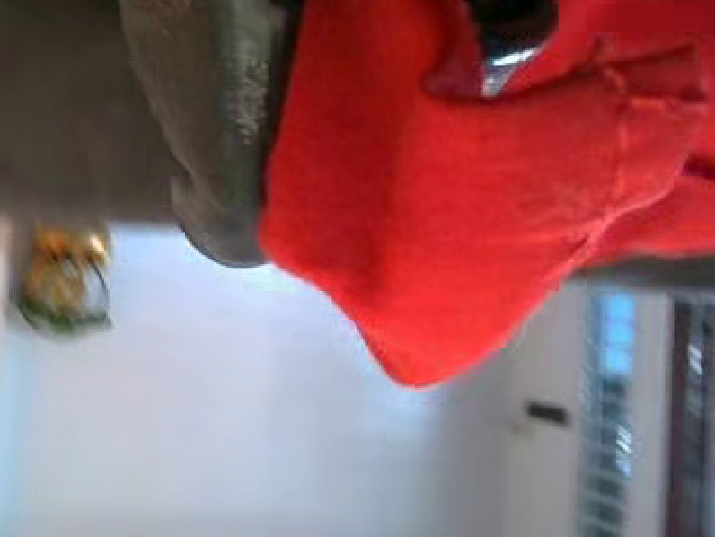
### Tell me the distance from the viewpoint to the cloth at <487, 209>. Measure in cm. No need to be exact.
Its depth is about 6 centimeters.

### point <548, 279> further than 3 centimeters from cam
yes

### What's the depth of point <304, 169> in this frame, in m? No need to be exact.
Depth: 0.06 meters.

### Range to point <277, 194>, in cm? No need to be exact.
Approximately 6 centimeters.

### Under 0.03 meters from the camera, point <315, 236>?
no

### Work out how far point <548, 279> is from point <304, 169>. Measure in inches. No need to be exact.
Roughly 1 inch in a straight line.

